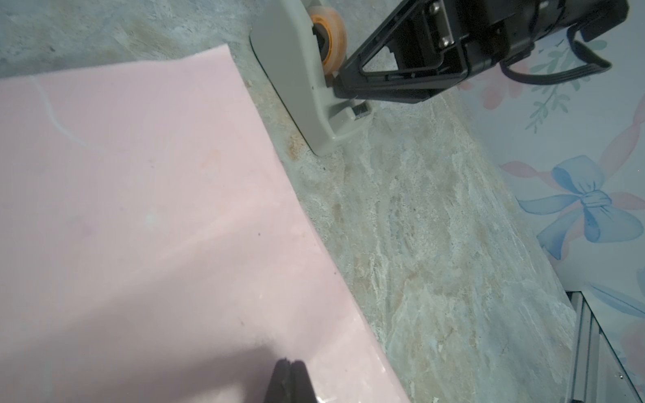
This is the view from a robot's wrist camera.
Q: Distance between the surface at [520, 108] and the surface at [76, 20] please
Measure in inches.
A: It's about 23.2 inches.
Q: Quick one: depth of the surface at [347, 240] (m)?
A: Looks like 0.237 meters.
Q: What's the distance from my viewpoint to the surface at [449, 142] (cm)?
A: Roughly 41.5 centimeters from the viewpoint.
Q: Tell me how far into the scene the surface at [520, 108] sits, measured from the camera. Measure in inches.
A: Depth: 19.8 inches.
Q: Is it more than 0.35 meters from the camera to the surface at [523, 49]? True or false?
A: False
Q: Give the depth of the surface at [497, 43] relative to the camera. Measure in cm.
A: The camera is 18.9 centimeters from the surface at [497, 43].
